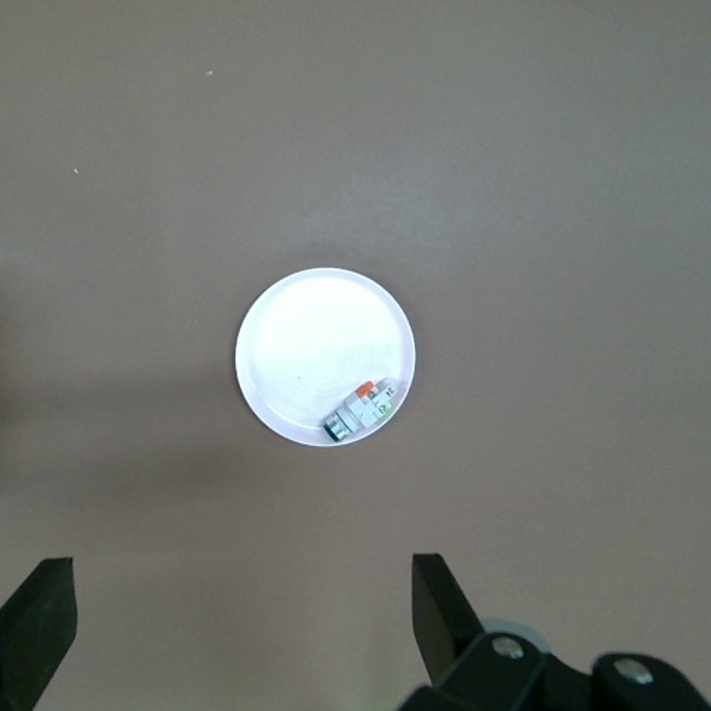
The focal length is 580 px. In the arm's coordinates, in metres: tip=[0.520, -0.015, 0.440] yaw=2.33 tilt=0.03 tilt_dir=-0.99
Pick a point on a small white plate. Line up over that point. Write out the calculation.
Small white plate: at (326, 332)
Where the gripper would land: (279, 368)
Gap right in the picture ≈ 0.049 m
Gap up in the picture ≈ 0.036 m
Picture right, in the arm's axes = (cos(yaw), sin(yaw)) = (cos(2.33), sin(2.33)) = (-0.688, 0.725)
Picture up, in the arm's axes = (-sin(yaw), cos(yaw)) = (-0.725, -0.688)
Move = gap right × picture right + gap up × picture up = 0.049 × (-0.688, 0.725) + 0.036 × (-0.725, -0.688) = (-0.060, 0.011) m
Target = tip + move = (0.520, -0.015) + (-0.060, 0.011) = (0.460, -0.004) m
Length of the move = √((-0.060)² + 0.011²) = 0.061 m
Lined up to begin with (within 0.02 m)? 0.061 ≥ 0.02, so no
